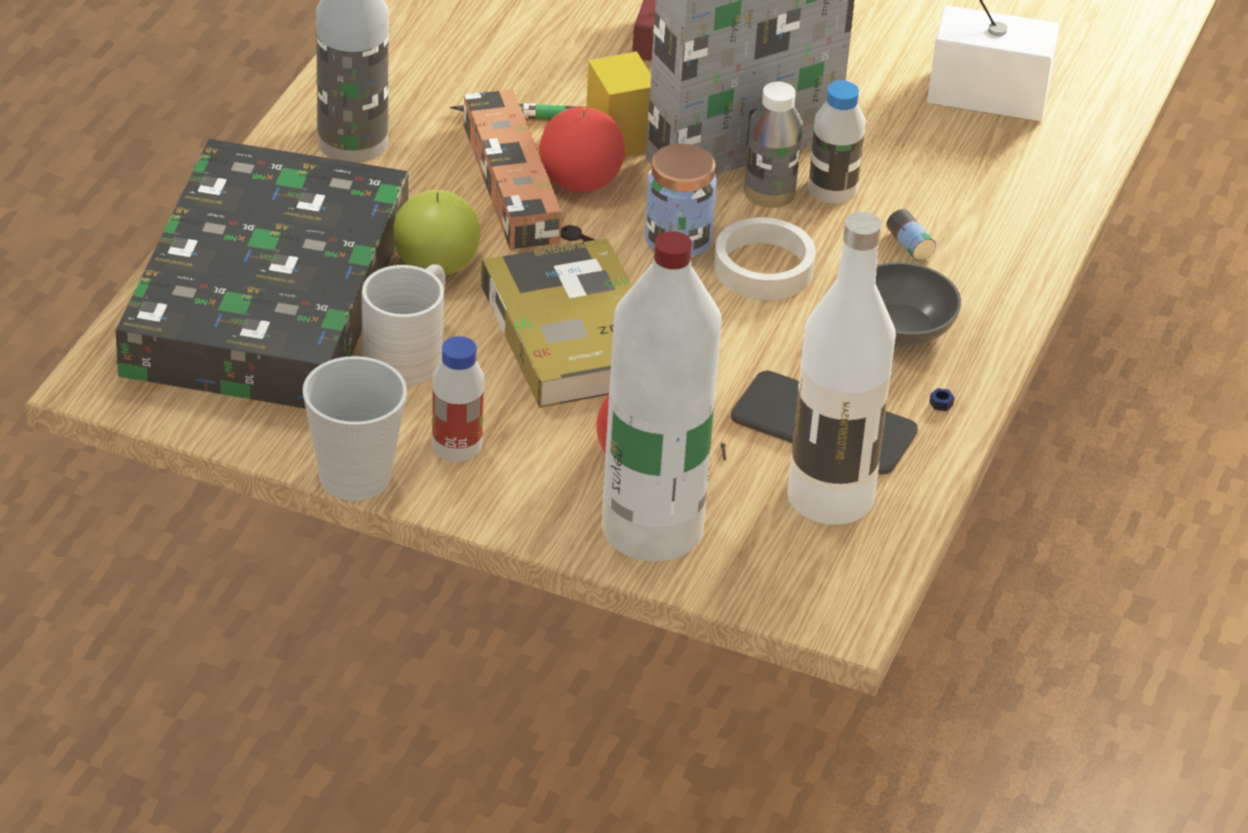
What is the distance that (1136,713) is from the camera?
3.970 m

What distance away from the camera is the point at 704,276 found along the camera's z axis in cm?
332.6

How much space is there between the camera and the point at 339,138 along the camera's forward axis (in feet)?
11.199

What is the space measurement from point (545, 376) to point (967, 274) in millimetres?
446

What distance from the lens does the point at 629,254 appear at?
334.6cm

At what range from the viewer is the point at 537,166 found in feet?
11.077

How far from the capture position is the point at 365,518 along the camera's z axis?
307.1 cm

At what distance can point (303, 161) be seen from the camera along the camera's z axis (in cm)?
333.8

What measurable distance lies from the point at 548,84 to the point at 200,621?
831 mm

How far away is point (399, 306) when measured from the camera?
3.216 m

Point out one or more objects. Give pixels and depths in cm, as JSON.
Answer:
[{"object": "bottle", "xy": [837, 145], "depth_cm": 337.4}, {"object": "cup", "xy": [355, 424], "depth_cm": 299.6}]

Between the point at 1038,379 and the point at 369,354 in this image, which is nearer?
the point at 369,354

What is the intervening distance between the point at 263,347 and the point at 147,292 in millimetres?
130

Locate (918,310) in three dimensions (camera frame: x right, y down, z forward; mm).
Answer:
(273, -98, 3297)

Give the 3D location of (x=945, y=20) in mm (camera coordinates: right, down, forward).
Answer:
(318, -391, 3522)

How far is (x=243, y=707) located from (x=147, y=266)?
0.835 metres

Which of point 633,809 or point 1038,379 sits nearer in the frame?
point 633,809
